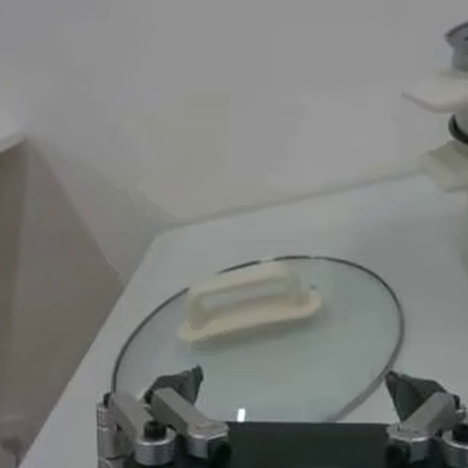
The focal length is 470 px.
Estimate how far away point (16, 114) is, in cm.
72.2
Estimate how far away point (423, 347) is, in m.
0.39
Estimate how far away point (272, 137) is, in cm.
71.2
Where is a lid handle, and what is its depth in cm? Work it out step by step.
Location: (255, 296)
Edge pixels: (186, 312), (304, 286)
Size in the image = √((304 − 186)² + (312 − 286)²) = 121 px
Actual size ≈ 11.5 cm
Depth = focal length × actual size / size in the image = 470 × 11.5 / 121 = 44.7 cm
